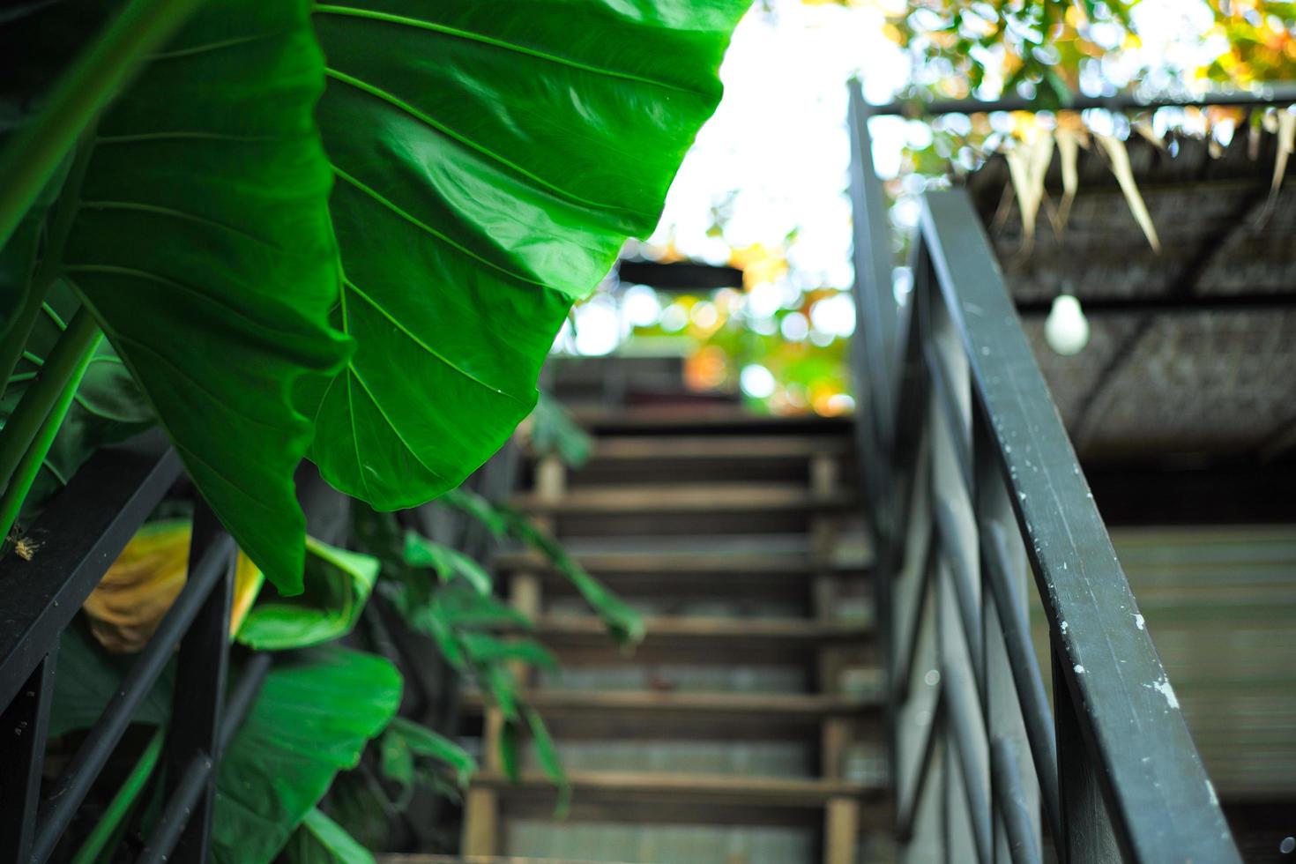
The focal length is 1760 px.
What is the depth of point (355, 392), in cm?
199.1
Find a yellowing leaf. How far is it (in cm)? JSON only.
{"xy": [154, 587], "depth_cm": 229.7}
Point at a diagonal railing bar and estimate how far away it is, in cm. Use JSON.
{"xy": [1023, 673], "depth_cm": 213.8}
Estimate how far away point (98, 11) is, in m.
1.648
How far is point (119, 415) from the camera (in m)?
2.108
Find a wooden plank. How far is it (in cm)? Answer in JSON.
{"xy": [692, 703], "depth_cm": 380.5}
